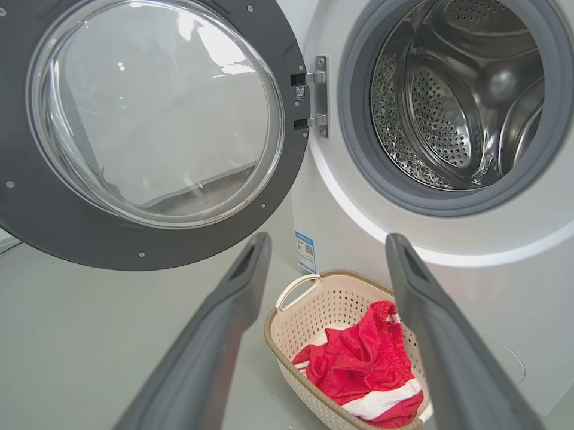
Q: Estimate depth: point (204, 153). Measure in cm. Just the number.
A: 40.2
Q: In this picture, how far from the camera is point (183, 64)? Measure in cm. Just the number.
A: 35.0
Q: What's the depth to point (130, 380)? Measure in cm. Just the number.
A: 55.8
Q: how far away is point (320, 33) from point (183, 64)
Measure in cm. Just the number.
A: 22.5
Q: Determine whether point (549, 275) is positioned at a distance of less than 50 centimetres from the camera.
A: yes
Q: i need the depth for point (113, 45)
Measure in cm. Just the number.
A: 31.7
